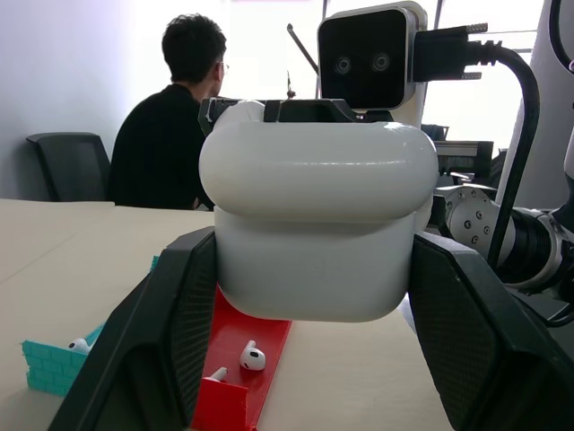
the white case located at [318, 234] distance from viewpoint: 3 inches
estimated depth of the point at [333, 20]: 6 inches
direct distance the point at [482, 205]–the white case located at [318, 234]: 8 inches
